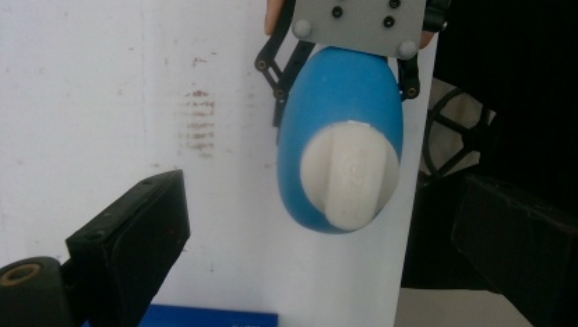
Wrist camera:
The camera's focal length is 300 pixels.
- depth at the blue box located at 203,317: 36.9 centimetres
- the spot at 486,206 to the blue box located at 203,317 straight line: 37.3 centimetres
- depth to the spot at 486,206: 8.2 centimetres
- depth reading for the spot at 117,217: 6.8 centimetres
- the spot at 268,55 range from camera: 22.1 centimetres
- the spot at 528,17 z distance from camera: 38.3 centimetres
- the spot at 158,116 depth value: 35.5 centimetres
